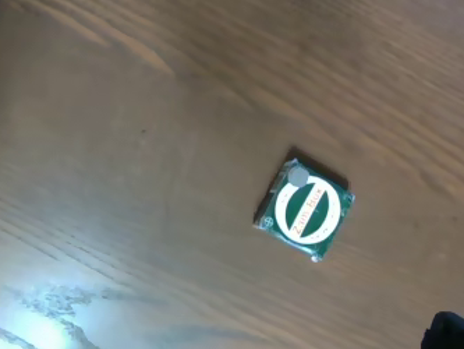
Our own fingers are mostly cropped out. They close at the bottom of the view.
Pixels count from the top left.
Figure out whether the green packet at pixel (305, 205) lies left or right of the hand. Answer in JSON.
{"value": "right"}

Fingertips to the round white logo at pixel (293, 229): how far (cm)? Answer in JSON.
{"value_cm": 29.1}

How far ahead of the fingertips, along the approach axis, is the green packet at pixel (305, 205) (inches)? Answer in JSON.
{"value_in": 10.2}

